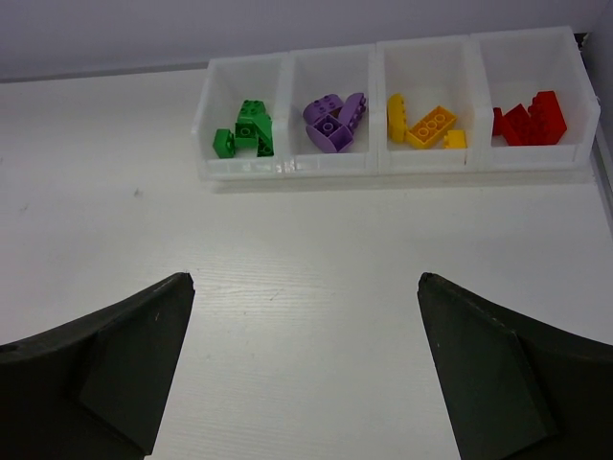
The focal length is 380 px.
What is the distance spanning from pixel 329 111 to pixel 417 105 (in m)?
0.13

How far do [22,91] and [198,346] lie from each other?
64.5 centimetres

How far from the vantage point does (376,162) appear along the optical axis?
0.47m

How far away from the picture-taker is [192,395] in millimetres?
419

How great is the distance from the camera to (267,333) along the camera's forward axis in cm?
43.6

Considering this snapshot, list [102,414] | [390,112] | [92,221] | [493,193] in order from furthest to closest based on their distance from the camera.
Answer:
[92,221], [390,112], [493,193], [102,414]

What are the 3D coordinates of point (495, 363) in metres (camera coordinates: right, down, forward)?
(0.045, 0.032, 0.087)

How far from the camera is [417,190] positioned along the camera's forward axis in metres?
0.48

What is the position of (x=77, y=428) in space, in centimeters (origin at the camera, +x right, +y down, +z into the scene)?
(-4.7, 4.1, 7.7)

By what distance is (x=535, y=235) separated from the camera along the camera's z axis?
1.422 feet

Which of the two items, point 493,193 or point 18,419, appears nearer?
point 18,419

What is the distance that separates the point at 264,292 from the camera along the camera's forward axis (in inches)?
18.05

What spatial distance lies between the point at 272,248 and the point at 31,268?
0.35m

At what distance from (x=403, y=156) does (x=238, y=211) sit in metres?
0.23

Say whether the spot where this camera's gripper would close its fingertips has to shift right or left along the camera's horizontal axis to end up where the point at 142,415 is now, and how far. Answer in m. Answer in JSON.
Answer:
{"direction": "left", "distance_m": 0.046}

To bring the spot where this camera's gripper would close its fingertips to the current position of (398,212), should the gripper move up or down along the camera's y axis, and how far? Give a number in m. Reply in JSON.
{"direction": "up", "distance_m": 0.041}

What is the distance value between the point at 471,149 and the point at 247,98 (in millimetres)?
339

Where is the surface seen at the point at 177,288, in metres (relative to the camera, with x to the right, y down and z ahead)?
(-0.045, 0.022, 0.134)

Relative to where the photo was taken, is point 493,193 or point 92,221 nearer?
point 493,193

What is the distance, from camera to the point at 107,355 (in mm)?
88

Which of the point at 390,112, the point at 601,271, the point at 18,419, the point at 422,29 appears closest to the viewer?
the point at 18,419

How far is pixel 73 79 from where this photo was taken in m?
0.72

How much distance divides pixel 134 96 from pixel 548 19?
0.68m

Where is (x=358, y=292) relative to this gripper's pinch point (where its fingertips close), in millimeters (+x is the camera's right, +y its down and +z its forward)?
(64, 54, 290)

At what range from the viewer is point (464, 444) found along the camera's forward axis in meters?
0.11

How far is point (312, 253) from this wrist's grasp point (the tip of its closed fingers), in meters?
0.32

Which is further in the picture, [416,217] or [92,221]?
[92,221]
